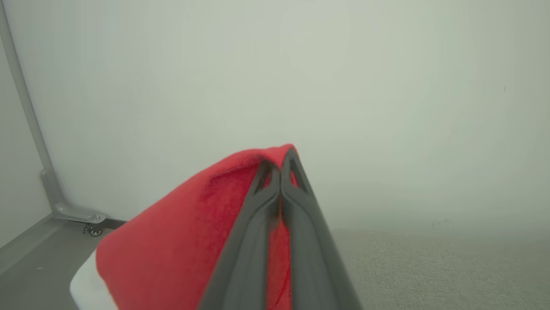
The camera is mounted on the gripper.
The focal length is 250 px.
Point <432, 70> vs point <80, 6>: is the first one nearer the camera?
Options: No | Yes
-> Yes
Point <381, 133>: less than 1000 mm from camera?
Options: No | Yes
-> Yes
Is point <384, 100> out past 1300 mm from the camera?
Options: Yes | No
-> No
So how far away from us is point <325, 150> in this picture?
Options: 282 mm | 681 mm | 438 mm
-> 681 mm
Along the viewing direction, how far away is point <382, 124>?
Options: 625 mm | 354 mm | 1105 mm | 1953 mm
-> 625 mm
